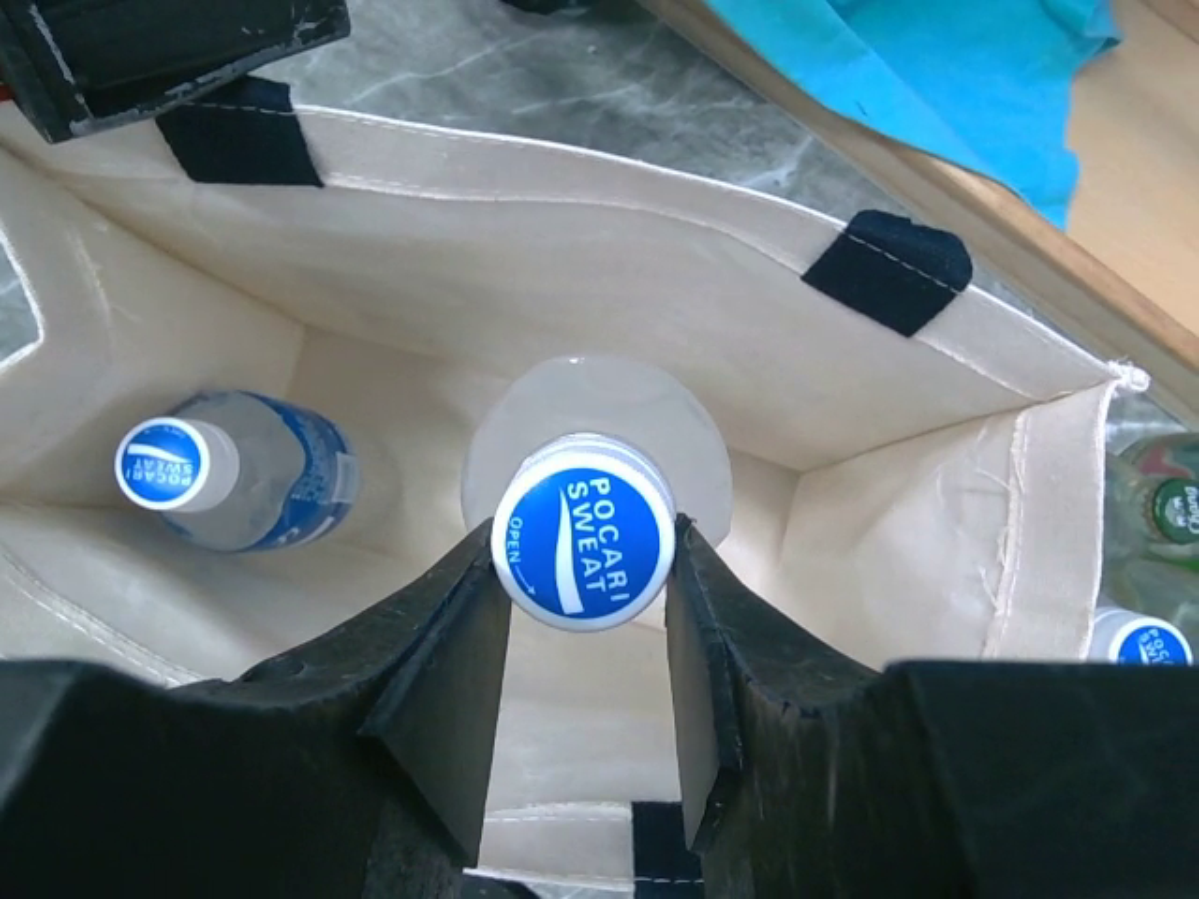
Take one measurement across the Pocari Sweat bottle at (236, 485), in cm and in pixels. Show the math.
Actual size ≈ 5.9 cm
Edge pixels: (236, 392), (236, 549)
Size in pixels = 549 - 392 = 157 px
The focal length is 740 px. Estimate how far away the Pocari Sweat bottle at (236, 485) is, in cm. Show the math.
Distance = focal length * actual size / size in pixels = 740 * 5.9 / 157 = 27.8 cm
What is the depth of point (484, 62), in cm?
46.7
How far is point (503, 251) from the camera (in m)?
0.272
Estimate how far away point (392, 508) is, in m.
0.433
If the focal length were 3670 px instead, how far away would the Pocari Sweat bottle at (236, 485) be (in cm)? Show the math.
Distance = focal length * actual size / size in pixels = 3670 * 5.9 / 157 = 137.9 cm
